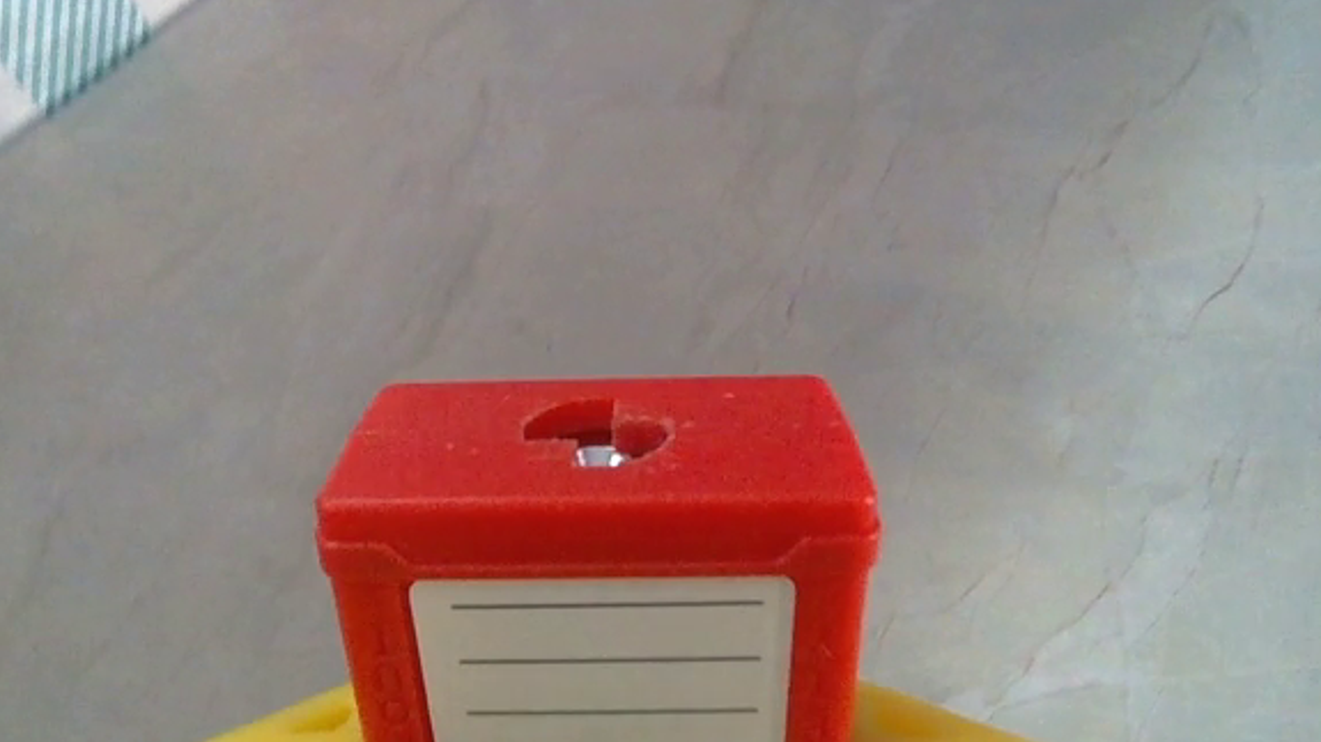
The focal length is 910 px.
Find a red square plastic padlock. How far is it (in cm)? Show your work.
Pixel: (598, 577)
Edges: (350, 658), (858, 658)
Apparent size = 858 - 350 = 508 px
Actual size ≈ 3.7 cm
Distance = focal length · actual size / apparent size = 910 · 3.7 / 508 = 6.6 cm
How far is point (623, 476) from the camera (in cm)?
6.3
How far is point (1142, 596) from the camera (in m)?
0.257
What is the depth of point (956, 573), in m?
0.272
